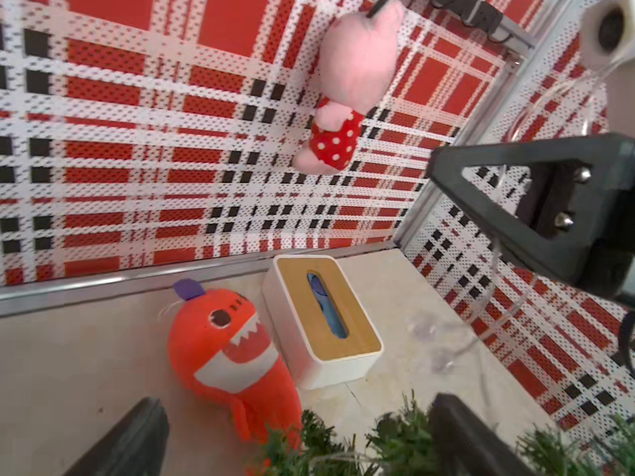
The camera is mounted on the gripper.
can u tell if the orange plush at (230, 356) is left or right of gripper Answer: Left.
What lateral correction lines the TCP up with the tissue box at (320, 319) (centimetres)? Answer: 3.4 centimeters right.
What is the remaining forward travel for the fingers to reach the tissue box at (320, 319) (centimetres)? Answer: 30.6 centimeters.
